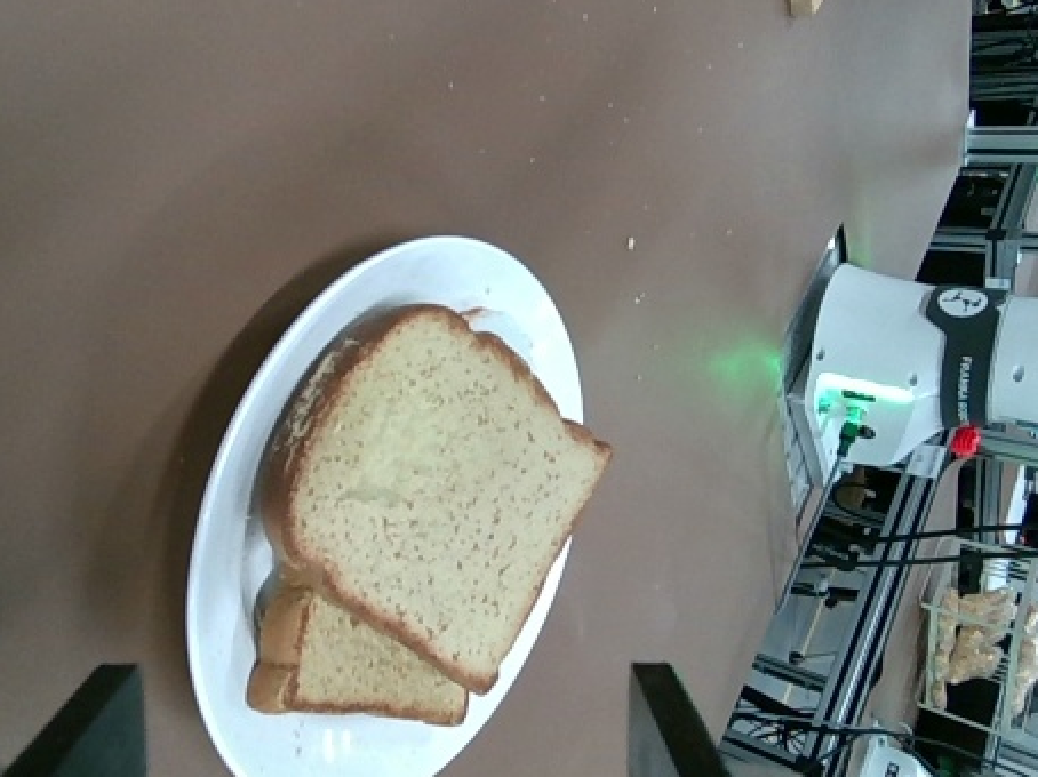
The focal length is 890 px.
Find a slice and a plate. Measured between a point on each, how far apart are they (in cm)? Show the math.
Slice: at (428, 485), depth ≈ 31.5 cm
Plate: at (316, 766), depth ≈ 33.6 cm
Gap across the image ≈ 11.9 cm
Depth gap = 33.6 - 31.5 = 2.1 cm
Straight-line distance = sqrt(gap across the image^2 + depth gap^2) = sqrt(11.9^2 + 2.1^2) = 12.1 cm
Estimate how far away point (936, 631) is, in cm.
167.1
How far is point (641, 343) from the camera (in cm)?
55.3
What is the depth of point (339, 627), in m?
0.322
